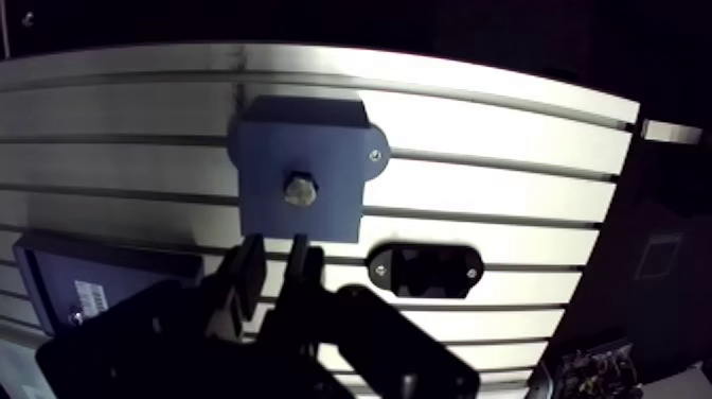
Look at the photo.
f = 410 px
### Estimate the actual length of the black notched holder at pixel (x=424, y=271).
104mm

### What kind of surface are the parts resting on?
A pale metal table with parallel slots

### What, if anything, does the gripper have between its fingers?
Nothing that can be seen

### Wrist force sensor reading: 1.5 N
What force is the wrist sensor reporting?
1.5 N

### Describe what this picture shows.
A dark gripper reaches over a pale, slotted metal surface that holds a blue-grey block with a hex-headed bolt in it, a small black rounded fixture, and another dark blue-grey part with a label.

